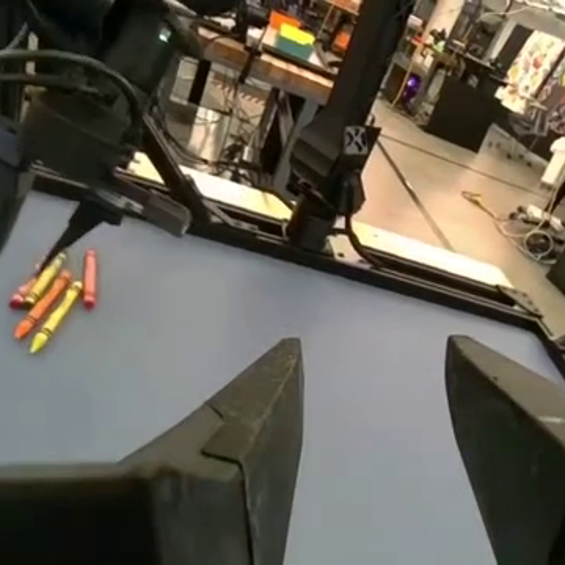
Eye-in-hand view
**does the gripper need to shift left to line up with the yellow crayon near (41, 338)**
Yes.

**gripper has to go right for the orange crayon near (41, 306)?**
No.

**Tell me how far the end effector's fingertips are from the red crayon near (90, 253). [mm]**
449

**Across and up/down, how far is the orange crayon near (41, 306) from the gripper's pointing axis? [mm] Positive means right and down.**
(-233, 108)

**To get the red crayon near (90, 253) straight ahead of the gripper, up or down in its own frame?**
down

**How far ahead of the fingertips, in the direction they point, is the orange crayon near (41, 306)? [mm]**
274

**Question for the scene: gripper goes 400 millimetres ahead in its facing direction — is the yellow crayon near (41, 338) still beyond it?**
No.

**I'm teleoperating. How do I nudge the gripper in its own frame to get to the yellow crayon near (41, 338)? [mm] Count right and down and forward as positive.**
(-219, 119, 243)

